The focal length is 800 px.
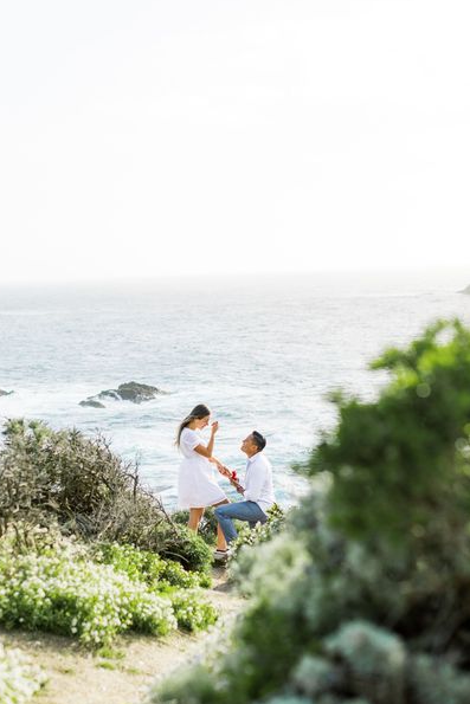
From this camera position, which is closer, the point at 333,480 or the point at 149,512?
the point at 333,480

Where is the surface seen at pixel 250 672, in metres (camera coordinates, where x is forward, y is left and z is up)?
(4.26, -0.08, -1.74)

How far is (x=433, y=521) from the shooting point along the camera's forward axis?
12.3 feet

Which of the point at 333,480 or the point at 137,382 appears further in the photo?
the point at 137,382

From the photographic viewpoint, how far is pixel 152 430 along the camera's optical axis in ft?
132

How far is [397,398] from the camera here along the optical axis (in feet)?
13.2

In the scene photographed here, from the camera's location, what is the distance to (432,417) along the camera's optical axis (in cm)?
388

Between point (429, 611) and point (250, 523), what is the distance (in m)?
10.1

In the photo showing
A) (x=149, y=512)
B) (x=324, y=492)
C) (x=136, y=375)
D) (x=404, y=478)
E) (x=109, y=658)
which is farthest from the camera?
(x=136, y=375)

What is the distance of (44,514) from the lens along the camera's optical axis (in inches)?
421

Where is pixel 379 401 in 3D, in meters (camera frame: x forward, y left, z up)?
(4.10, -0.74, -0.26)

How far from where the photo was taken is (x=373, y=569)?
3.90m

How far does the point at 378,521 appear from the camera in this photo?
143 inches

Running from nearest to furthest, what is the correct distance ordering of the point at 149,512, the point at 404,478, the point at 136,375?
the point at 404,478 → the point at 149,512 → the point at 136,375

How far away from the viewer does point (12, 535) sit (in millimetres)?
9985

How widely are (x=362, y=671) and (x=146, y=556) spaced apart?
7.87 meters

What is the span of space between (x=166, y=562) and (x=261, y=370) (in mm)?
53295

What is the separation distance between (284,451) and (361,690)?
105ft

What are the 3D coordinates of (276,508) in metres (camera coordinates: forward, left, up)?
(13.04, -0.68, -2.58)

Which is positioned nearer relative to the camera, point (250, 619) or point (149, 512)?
point (250, 619)

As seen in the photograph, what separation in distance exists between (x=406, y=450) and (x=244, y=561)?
2.42 meters

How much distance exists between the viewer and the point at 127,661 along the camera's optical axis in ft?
26.5

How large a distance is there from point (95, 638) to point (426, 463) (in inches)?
223
